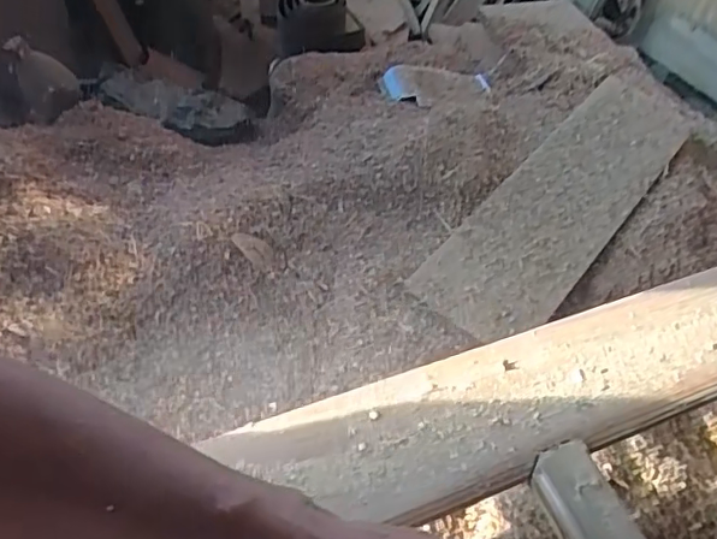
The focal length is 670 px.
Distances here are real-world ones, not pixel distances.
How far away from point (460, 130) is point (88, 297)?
2.031 feet

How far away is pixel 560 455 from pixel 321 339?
1.417ft

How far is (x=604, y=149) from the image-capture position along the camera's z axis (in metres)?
1.12

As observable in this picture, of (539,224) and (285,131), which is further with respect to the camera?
(285,131)

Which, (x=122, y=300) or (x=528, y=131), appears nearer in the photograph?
(x=122, y=300)

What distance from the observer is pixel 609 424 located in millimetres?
535

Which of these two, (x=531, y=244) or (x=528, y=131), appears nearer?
(x=531, y=244)

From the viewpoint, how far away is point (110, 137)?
1.08m

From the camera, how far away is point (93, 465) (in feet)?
0.84

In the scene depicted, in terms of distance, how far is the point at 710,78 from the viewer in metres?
1.68

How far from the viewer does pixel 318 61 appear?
133.1cm

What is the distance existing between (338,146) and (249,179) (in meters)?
0.15

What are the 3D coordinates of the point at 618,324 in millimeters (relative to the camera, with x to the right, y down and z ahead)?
(233, 49, 598)

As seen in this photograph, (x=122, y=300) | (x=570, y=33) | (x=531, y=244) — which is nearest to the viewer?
(x=122, y=300)

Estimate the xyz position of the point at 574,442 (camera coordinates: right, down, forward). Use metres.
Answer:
(0.168, 0.134, 0.520)

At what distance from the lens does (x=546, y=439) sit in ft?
1.70

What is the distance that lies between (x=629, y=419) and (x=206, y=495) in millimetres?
386

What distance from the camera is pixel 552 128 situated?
118.3 centimetres

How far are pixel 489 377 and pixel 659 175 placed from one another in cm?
74.1

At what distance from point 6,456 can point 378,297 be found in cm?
67.3

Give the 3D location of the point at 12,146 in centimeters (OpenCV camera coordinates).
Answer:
(-49.7, -17.7, 96.2)

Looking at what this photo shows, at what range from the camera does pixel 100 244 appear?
2.899 feet

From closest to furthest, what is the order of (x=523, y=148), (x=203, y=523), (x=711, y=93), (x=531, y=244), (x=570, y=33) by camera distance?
(x=203, y=523) < (x=531, y=244) < (x=523, y=148) < (x=570, y=33) < (x=711, y=93)
